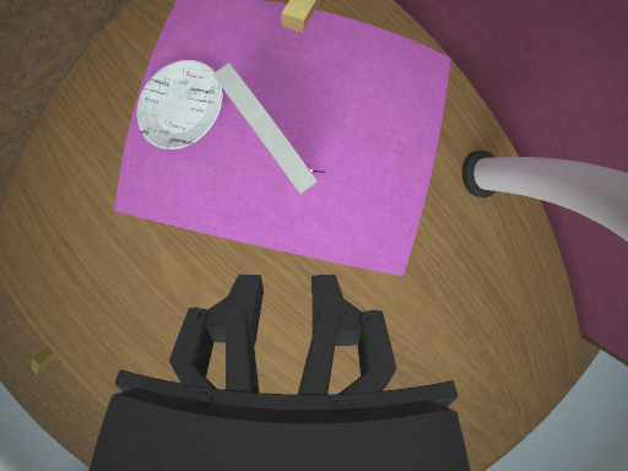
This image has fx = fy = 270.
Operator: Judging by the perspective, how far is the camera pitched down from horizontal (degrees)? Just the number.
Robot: 78
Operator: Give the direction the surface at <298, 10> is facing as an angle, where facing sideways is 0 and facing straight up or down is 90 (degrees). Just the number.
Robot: 89
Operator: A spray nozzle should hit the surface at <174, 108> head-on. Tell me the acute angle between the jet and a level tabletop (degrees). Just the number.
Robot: 90
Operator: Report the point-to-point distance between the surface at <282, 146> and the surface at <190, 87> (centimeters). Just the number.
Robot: 25
